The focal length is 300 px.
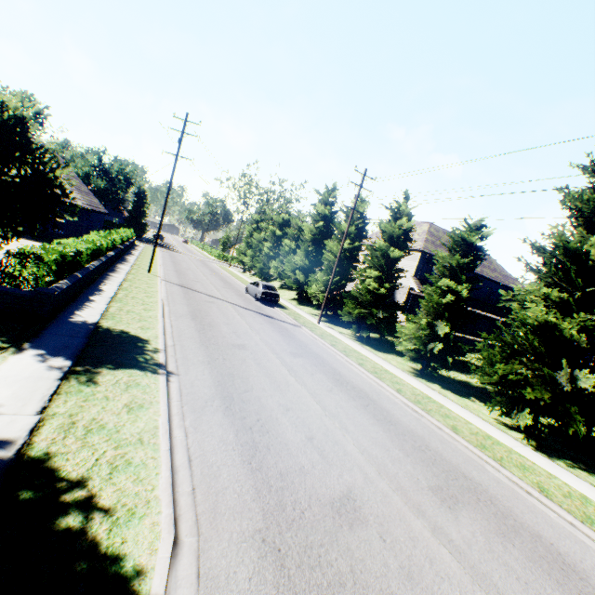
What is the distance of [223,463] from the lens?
18.3 feet

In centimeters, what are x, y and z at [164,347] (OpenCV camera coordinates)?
(-439, 164, 979)

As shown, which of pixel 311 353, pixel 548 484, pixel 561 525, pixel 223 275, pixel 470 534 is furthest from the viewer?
pixel 223 275

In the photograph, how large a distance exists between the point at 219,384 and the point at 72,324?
5.20m

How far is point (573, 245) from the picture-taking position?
1083cm

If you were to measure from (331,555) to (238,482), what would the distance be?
1.85m

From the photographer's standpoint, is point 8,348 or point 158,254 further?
point 158,254

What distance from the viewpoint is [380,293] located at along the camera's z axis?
2017 centimetres

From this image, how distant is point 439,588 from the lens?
4.35m

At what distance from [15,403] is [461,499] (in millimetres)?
9181

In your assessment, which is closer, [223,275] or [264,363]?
[264,363]

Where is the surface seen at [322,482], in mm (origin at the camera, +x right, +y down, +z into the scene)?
(484, 3625, 5844)

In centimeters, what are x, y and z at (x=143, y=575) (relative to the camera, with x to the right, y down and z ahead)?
(-173, 312, 335)

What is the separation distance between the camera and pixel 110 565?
3342 mm

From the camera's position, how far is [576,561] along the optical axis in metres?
5.76

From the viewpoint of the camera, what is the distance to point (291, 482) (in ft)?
18.3

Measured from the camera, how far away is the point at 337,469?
635 centimetres

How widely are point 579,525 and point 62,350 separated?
1313 centimetres

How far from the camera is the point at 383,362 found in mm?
16844

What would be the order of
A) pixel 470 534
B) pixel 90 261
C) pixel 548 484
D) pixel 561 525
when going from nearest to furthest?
pixel 470 534
pixel 561 525
pixel 548 484
pixel 90 261

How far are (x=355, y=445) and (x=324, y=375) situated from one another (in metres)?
4.60

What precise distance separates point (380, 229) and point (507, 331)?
11.2 m

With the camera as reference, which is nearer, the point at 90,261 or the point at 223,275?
the point at 90,261
